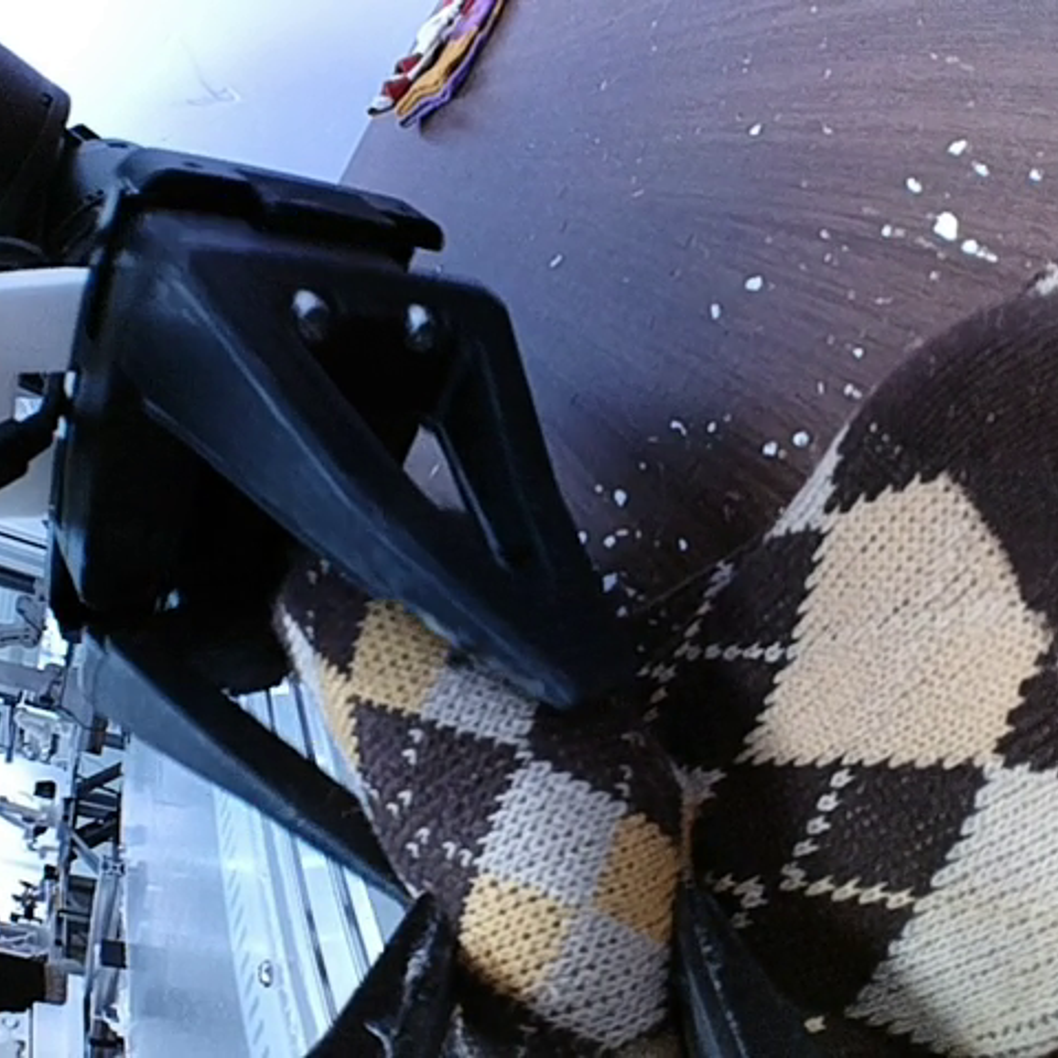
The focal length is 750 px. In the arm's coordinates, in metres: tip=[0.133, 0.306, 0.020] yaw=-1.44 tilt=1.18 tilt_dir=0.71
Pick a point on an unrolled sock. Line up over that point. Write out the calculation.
Unrolled sock: at (920, 662)
Spot straight below the gripper: (671, 916)
Offset right in the image ~ 0.048 m
Offset up in the image ~ 0.028 m
Image right, in the arm's axes = (cos(yaw), sin(yaw)) = (cos(-1.44), sin(-1.44)) = (0.130, -0.991)
Image up, in the arm's axes = (-sin(yaw), cos(yaw)) = (0.991, 0.130)
Move = offset right * image right + offset up * image up = 0.048 * (0.130, -0.991) + 0.028 * (0.991, 0.130) = (0.034, -0.044) m
New position = tip + move = (0.133, 0.306) + (0.034, -0.044) = (0.167, 0.262) m
Distance to move = sqrt(0.034**2 + (-0.044)**2) = 0.056 m
Already lined up (within 0.02 m)? 0.056 >= 0.02, so no
